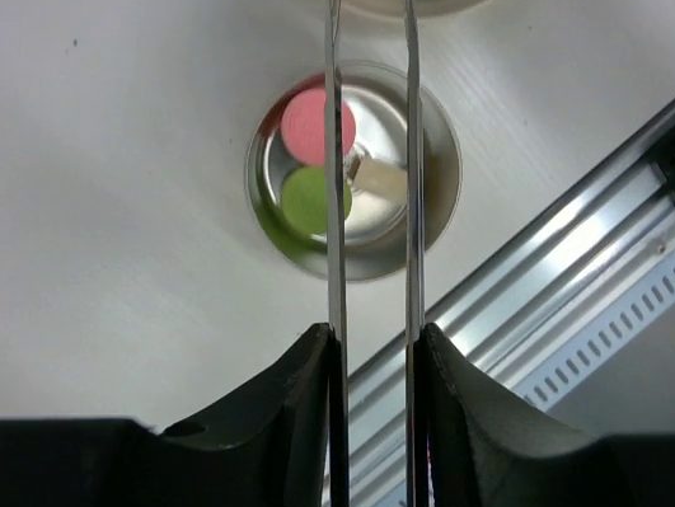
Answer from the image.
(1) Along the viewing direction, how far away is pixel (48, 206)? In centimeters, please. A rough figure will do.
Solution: 31 centimeters, roughly.
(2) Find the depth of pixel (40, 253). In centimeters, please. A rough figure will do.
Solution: Its depth is about 32 centimeters.
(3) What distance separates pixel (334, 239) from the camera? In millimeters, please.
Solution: Roughly 317 millimeters.
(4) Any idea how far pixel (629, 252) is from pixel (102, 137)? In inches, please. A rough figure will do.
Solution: Looks like 15 inches.
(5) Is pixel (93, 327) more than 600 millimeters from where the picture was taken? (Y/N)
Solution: N
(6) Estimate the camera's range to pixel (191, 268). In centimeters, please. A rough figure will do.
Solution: Looks like 33 centimeters.
